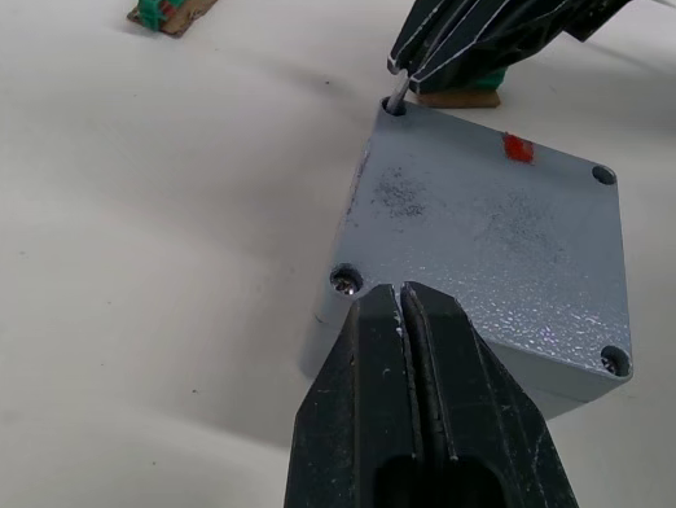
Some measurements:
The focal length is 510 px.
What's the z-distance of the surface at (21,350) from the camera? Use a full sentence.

Along the camera's viewing axis, the surface at (21,350) is 146 mm out.

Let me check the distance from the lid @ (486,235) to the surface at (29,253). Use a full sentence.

The real-world distance between the lid @ (486,235) and the surface at (29,253) is approximately 140 mm.

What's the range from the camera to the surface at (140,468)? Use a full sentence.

The scene depth at the surface at (140,468) is 135 mm.

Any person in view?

nope

